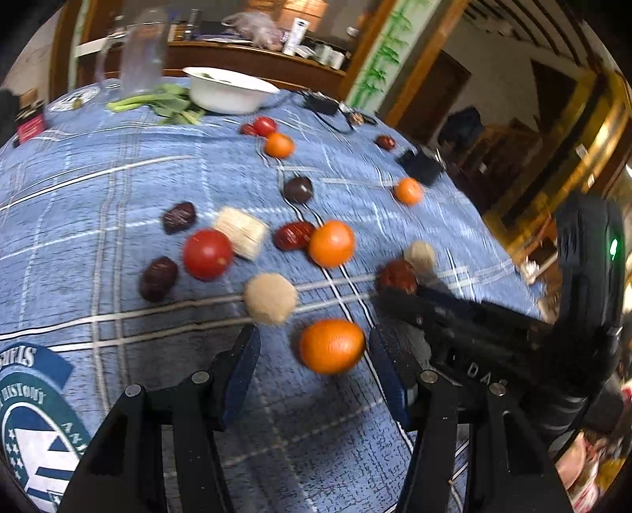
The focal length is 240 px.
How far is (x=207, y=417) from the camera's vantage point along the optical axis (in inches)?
2.30

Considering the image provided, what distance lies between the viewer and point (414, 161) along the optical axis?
36.4 centimetres

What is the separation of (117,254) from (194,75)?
0.25 meters

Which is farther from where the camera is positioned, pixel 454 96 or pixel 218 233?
pixel 454 96

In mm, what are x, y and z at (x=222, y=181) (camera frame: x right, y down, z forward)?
(-79, -73, 190)

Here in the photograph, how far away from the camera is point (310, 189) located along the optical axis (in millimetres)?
205

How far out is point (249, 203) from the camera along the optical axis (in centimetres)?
18.6

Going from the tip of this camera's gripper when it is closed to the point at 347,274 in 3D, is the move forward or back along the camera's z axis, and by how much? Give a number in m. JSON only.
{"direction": "forward", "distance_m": 0.049}

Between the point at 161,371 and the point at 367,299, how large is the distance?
0.14m

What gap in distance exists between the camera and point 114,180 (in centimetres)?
14.5

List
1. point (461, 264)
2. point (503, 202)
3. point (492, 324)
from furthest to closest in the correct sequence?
point (503, 202), point (461, 264), point (492, 324)

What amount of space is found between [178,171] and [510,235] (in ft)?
7.35

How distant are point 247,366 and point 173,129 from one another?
0.794ft

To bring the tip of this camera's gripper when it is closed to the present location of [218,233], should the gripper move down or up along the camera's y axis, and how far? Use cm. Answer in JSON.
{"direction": "up", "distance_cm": 5.3}

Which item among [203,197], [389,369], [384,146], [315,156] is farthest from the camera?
[384,146]

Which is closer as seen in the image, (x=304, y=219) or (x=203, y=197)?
(x=203, y=197)

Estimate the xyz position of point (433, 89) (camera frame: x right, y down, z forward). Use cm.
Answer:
(217.4, -323.2, 316.2)

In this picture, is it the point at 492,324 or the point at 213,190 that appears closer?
the point at 492,324

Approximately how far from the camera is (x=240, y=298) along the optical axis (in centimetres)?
13.7

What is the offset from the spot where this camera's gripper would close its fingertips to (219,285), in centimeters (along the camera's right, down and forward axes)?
(-5.7, -2.3, 0.6)

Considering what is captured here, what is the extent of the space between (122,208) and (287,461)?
197mm

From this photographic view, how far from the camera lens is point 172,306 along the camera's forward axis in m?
0.12

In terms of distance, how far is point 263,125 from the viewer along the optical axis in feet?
0.83

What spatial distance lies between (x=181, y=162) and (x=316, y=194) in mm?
135

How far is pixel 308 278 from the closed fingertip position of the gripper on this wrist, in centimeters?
4.3

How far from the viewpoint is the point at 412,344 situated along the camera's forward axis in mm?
159

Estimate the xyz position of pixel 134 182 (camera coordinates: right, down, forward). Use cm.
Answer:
(-15.1, -7.0, 15.3)
